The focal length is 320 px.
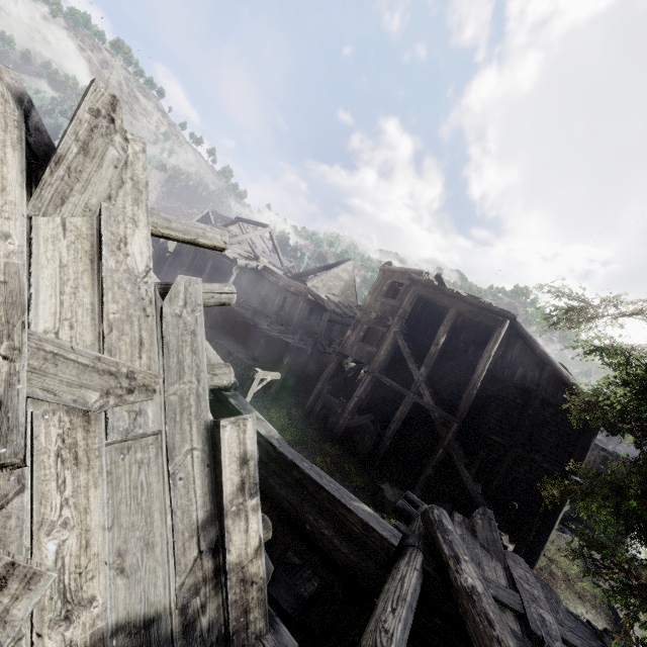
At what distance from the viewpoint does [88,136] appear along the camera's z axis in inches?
93.0

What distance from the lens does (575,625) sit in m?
5.33

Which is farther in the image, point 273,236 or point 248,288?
point 273,236

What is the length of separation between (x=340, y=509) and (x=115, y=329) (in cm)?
420

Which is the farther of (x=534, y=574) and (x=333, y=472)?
(x=333, y=472)

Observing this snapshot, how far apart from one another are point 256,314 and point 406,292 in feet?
32.6

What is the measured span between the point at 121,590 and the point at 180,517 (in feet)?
1.65

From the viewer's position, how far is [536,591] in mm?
5363

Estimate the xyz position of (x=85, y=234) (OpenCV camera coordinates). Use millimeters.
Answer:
(-1772, -666, 2408)

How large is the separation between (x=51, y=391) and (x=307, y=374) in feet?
66.0

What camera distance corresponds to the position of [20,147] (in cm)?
221

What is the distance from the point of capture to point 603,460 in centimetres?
2211

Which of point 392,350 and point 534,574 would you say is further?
point 392,350

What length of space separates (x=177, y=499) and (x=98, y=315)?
1507 millimetres

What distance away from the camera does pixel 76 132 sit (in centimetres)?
230

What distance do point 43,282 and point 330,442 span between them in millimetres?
16373

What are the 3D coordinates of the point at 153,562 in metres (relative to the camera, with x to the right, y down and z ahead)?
(-1.21, 1.70, 2.30)

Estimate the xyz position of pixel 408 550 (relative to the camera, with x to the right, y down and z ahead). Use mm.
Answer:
(1204, 3198, 4559)

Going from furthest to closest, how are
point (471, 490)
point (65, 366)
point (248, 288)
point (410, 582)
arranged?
point (248, 288) > point (471, 490) > point (410, 582) > point (65, 366)

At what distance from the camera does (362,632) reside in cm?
464

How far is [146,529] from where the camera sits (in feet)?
7.57

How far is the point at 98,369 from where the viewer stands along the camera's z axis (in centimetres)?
224

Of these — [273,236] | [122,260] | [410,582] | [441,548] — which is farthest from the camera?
[273,236]
